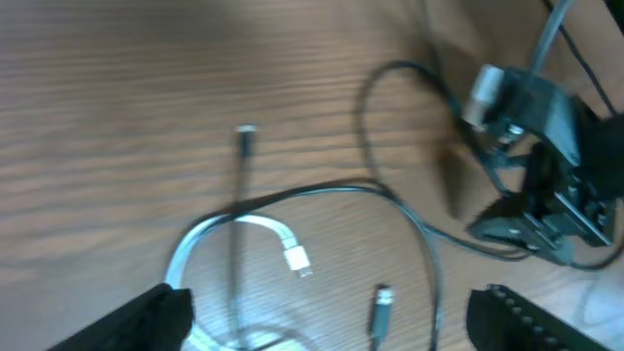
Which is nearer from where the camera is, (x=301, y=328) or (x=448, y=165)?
(x=301, y=328)

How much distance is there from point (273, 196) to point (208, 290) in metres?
0.082

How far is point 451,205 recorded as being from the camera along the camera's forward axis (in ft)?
1.128

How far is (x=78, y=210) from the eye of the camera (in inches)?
9.75

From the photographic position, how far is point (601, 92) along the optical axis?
1.412 feet

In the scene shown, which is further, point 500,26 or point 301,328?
point 500,26

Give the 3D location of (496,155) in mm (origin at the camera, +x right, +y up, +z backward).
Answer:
(180, 19, -350)

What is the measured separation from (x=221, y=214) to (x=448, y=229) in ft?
0.675

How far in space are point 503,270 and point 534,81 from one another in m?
0.196

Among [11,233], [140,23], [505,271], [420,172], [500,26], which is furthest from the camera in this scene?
[500,26]

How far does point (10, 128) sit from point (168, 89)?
9.6 centimetres

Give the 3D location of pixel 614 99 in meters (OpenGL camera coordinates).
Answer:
(0.376, 0.094, -0.437)

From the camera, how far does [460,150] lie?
353 millimetres

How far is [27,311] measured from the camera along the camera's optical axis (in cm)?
23.4

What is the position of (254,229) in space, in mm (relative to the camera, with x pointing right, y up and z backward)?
(-43, -41, -283)

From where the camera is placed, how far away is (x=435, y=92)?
13.74 inches

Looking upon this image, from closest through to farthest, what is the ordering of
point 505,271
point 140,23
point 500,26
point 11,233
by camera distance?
1. point 11,233
2. point 140,23
3. point 505,271
4. point 500,26

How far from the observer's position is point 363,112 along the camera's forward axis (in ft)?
1.055

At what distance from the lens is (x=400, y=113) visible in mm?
334

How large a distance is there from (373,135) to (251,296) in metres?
0.166

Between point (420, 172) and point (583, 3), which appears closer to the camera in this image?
point (420, 172)

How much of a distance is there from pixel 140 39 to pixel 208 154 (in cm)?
9.4

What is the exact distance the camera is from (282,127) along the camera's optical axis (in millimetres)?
297
